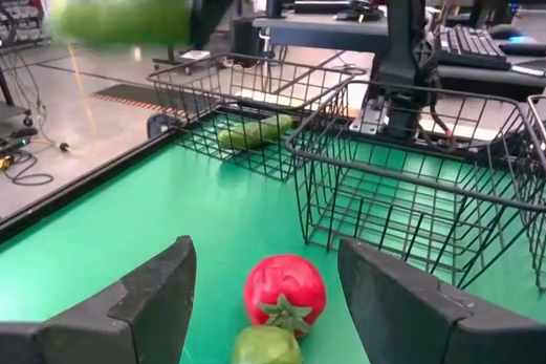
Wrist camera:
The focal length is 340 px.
Query: If the camera focused exactly on the cucumber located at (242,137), would the red fruit located at (284,287) be blurred because it lies in front of the focus or behind the focus? Format: JSON
Result: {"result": "in front of the focus"}
Query: Under the rule 'ignore the red fruit located at (284,287) unless it is the nearer of it and the cucumber to the lens', is the red fruit located at (284,287) ignored? Format: JSON
Result: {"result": "no"}
Query: If y grows downward from the top of the photo, does the cucumber have a bigger y than the red fruit located at (284,287)? Format: JSON
Result: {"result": "no"}
